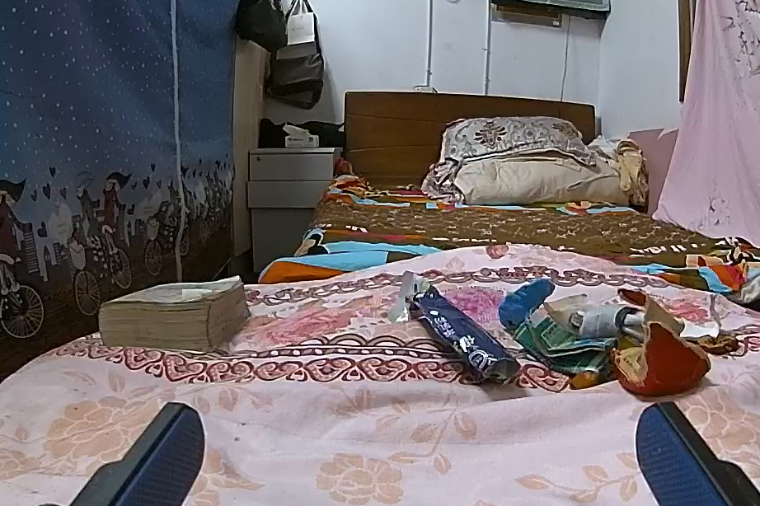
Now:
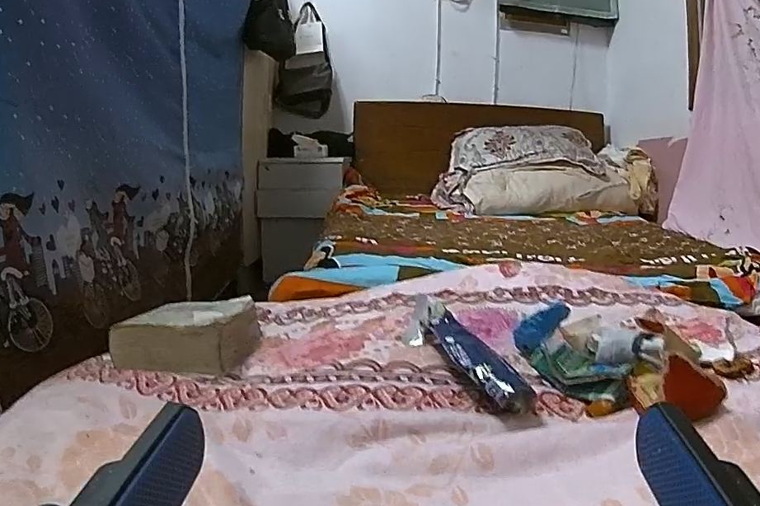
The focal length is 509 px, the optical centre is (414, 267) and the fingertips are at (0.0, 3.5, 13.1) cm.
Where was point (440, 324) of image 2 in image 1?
[425, 298]
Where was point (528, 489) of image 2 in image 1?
[511, 456]
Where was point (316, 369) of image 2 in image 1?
[302, 344]
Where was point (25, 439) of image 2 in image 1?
[13, 411]
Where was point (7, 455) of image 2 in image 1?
out of view
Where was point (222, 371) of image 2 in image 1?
[210, 347]
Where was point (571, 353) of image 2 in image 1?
[555, 327]
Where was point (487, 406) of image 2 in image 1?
[471, 377]
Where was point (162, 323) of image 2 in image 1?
[152, 300]
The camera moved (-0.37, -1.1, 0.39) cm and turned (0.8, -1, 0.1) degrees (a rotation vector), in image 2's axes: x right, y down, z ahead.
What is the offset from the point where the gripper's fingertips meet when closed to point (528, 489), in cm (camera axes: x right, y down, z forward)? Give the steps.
In image 1: (511, 456)
Lens distortion: too large to triangulate
Estimated depth ≈ 20.1 cm
Right of the camera ≈ 4.9 cm
Down from the camera ≈ 9.6 cm
From the fingertips = (right, down, depth) - fingertips = (4.9, 9.6, 20.1) - (0.0, 3.5, 13.1) = (4.9, 6.1, 7.0) cm
Between the fingers? no
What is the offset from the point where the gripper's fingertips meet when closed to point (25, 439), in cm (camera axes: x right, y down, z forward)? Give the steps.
In image 1: (13, 411)
Lens distortion: too large to triangulate
Estimated depth ≈ 20.2 cm
Right of the camera ≈ -21.0 cm
Down from the camera ≈ 9.3 cm
From the fingertips = (right, down, depth) - fingertips = (-21.0, 9.3, 20.2) - (0.0, 3.5, 13.1) = (-21.0, 5.8, 7.1) cm
Between the fingers? no
